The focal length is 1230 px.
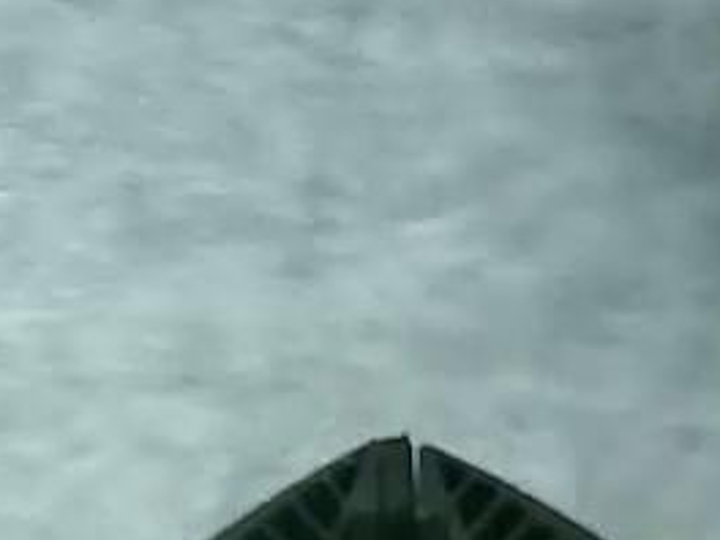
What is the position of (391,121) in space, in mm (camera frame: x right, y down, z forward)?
(5, -25, 204)

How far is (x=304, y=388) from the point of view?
212mm

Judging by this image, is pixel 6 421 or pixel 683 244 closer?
pixel 683 244

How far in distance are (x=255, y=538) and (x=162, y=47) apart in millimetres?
113

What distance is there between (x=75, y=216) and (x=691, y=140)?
0.104 meters

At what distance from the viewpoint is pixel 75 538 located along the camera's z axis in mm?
221

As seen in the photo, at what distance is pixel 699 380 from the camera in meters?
0.203

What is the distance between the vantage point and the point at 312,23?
204mm

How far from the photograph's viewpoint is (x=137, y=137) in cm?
21.1

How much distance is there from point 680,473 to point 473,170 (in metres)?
0.062

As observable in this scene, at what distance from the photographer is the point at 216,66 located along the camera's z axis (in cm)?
20.7

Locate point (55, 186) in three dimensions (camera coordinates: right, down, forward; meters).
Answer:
(-0.051, -0.014, 0.214)

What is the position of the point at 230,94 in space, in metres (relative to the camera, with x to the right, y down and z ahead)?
(-0.021, -0.029, 0.208)

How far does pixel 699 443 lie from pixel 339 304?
0.065 m

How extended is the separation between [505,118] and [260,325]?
54 mm

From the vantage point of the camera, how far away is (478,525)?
0.116m

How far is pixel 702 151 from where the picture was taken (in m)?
0.198

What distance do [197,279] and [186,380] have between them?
0.058 feet

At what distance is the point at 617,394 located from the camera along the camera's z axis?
0.204m
